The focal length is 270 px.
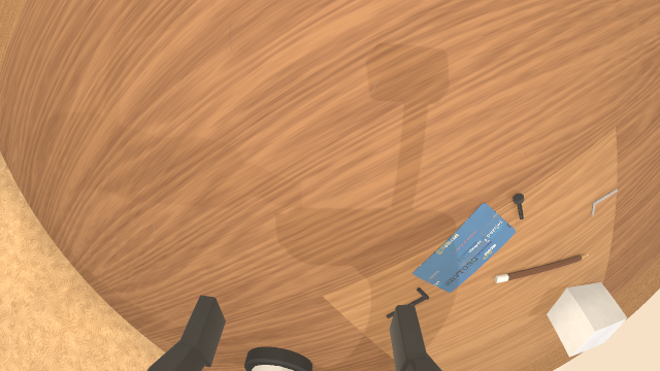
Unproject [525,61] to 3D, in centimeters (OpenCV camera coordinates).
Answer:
(13.2, -8.4, 13.6)

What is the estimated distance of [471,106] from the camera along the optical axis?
15.4 cm

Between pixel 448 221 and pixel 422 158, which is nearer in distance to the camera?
pixel 422 158

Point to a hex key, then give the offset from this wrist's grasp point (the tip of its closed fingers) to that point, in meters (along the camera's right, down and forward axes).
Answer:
(416, 302), offset (0.093, 0.049, 0.116)

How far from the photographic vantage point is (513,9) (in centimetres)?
12.1

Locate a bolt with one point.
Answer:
(518,200)

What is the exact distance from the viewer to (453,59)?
0.465 feet

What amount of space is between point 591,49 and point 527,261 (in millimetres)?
202

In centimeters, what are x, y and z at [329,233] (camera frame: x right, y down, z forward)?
(0.0, 3.6, 20.2)

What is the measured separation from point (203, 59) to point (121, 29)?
0.082m

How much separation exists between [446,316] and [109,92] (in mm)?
378

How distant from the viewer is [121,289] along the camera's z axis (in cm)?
26.7

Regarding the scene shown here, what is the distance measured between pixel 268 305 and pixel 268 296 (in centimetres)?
1.5

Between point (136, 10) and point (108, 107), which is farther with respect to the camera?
point (108, 107)

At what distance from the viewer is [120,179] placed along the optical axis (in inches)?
7.53

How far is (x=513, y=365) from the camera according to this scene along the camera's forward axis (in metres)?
0.325

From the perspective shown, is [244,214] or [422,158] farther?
[244,214]

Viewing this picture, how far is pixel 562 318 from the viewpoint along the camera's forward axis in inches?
8.80

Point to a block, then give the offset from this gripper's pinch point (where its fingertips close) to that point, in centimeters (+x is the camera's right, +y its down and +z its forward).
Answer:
(585, 317), offset (31.0, 9.3, 7.3)

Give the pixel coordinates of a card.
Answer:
(466,249)

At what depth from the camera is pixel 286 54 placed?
147mm

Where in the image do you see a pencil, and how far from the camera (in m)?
(538, 269), 0.209 m
